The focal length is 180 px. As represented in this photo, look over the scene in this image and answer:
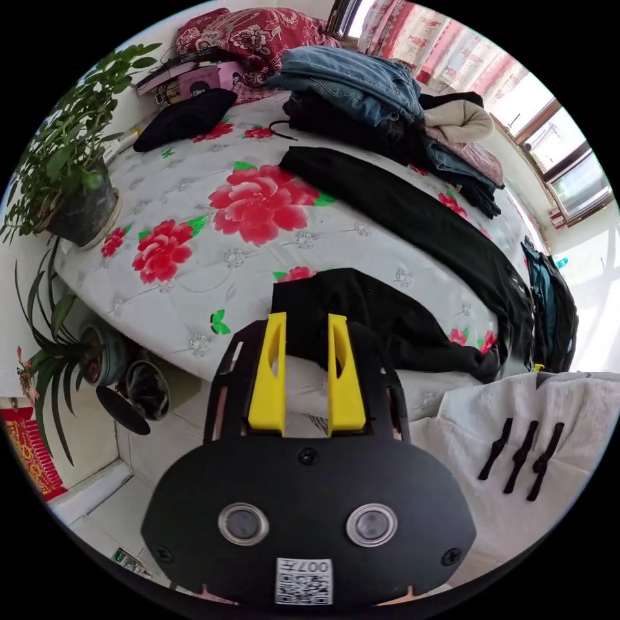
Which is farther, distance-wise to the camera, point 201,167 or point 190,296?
point 201,167

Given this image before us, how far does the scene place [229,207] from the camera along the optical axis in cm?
24.2

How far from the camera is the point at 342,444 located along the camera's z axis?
0.05m

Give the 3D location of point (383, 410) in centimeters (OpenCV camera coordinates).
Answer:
(2.9, 3.9, 6.3)

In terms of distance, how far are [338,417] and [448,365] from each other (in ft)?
0.90

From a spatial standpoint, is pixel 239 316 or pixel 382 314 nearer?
pixel 239 316

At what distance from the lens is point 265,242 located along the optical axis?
0.24 m

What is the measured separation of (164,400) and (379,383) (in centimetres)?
79.1

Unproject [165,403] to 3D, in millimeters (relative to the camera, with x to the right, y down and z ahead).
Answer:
(-562, 346, 507)

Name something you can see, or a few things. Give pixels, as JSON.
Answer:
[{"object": "potted green plant", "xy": [71, 174]}]

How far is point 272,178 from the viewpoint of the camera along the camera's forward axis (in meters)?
0.26

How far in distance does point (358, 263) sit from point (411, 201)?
0.663 ft

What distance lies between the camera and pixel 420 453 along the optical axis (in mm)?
43

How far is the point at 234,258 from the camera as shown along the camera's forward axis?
0.757ft

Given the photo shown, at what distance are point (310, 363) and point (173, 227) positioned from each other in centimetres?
30.1

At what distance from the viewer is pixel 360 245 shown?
265 mm

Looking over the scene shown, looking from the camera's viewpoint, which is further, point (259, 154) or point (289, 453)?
point (259, 154)

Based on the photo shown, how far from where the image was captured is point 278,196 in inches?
10.12
